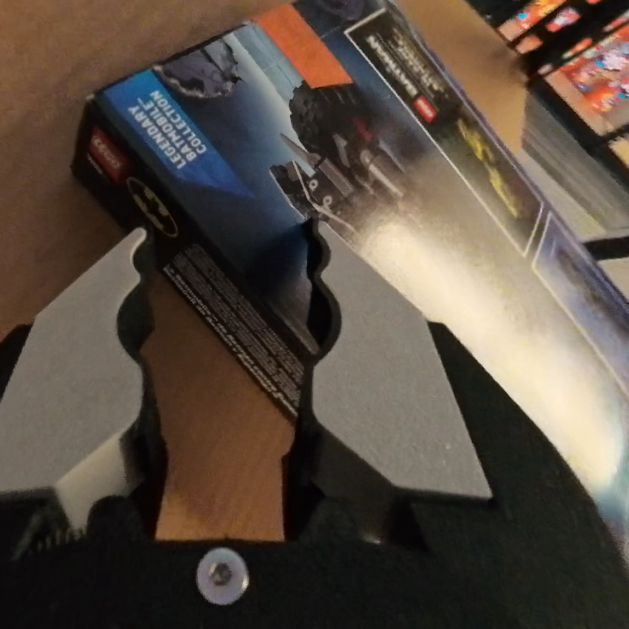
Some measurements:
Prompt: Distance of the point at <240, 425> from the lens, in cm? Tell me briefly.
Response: Estimated at 17.3 centimeters.

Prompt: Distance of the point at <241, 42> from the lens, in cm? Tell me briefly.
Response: Estimated at 15.8 centimeters.

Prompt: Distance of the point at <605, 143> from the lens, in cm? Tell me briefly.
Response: Estimated at 234.9 centimeters.

